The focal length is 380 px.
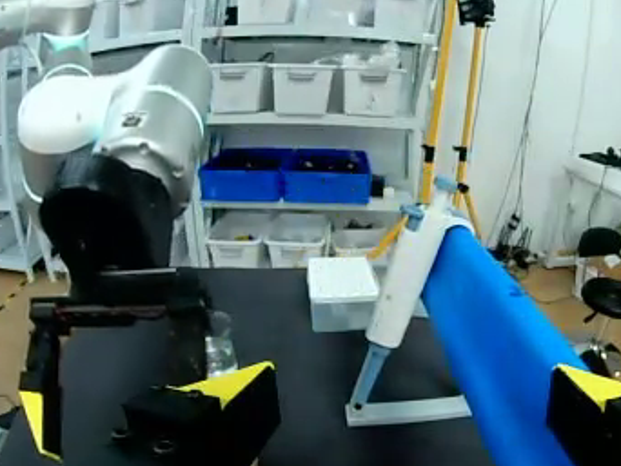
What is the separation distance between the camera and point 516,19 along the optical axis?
1.917 m

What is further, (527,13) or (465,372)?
(527,13)

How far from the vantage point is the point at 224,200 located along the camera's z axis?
1.848 metres

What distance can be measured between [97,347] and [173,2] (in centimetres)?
183.8

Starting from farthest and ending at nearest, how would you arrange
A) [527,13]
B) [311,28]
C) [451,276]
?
[527,13] > [311,28] > [451,276]

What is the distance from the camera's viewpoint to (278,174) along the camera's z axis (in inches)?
70.79

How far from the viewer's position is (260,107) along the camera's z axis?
1.758m

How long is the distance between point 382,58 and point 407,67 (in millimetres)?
648

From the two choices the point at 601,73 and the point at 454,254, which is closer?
the point at 454,254

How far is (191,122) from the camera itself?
32.0 centimetres

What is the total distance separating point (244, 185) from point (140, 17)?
1.050 metres

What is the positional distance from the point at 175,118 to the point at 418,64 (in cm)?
200.1

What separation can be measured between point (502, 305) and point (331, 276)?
1.444 feet

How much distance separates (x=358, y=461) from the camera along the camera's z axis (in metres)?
0.360

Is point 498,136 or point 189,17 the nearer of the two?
point 189,17

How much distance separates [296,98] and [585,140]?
6.889 ft

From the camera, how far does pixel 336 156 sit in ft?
7.320

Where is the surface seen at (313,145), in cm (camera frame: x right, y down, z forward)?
(0.4, -53.8, 235.4)

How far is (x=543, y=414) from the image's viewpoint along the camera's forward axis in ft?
0.404

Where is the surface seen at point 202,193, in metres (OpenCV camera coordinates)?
(-0.544, -0.192, 1.850)

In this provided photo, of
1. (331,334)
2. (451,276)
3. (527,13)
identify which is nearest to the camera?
(451,276)

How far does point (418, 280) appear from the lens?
0.279 m

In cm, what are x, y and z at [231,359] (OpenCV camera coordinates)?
(-11.0, 16.2, 47.9)
